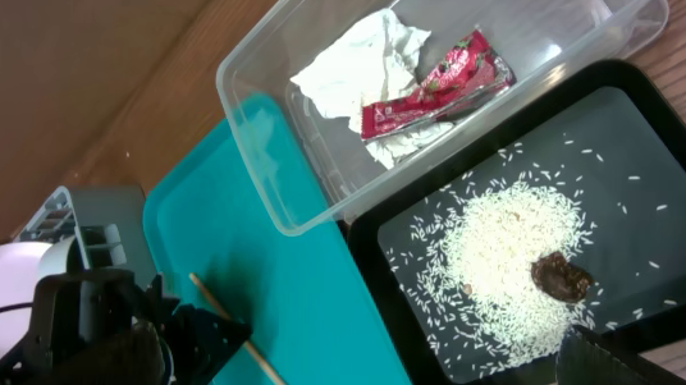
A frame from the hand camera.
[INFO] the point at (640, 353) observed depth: 11.4 inches
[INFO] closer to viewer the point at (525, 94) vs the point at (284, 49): The point at (525, 94)
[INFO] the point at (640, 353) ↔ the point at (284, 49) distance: 15.5 inches
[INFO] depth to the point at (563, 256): 12.7 inches
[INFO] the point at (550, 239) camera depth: 12.9 inches
